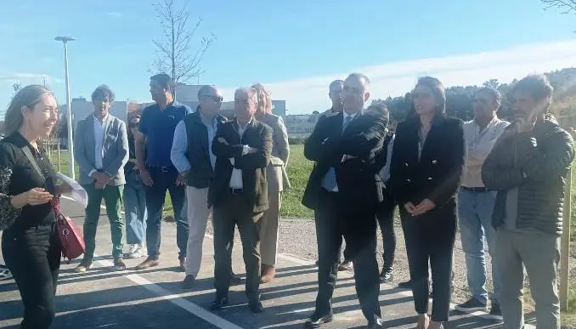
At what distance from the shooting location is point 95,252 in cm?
868

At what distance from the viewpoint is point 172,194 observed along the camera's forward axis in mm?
7470

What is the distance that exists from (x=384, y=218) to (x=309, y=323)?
1.13 meters

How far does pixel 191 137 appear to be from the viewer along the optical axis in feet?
21.9

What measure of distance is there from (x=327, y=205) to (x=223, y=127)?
1.35m

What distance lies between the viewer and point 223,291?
232 inches

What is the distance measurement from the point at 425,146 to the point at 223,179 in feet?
6.53

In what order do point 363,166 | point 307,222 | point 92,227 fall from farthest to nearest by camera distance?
point 307,222, point 92,227, point 363,166

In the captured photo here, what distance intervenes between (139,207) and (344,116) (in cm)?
416

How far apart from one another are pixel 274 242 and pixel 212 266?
1.08m

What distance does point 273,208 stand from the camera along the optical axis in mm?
7147

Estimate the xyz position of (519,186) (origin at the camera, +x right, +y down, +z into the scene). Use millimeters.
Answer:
(1652, 159, 4409)

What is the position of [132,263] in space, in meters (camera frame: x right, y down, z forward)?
(-2.02, 1.29, 7.92)

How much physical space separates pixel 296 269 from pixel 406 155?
10.3 feet

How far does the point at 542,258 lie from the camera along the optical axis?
431 cm

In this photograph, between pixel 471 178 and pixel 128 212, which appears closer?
pixel 471 178

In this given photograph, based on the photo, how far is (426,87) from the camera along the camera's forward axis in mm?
4803

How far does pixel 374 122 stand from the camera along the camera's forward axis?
503 centimetres

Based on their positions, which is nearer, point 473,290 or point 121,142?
point 473,290

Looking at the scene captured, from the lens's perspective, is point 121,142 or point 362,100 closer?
point 362,100

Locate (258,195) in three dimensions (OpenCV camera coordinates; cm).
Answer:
(-28, 29, 587)

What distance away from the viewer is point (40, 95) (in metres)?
3.85

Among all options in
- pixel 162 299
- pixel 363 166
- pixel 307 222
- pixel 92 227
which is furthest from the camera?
pixel 307 222
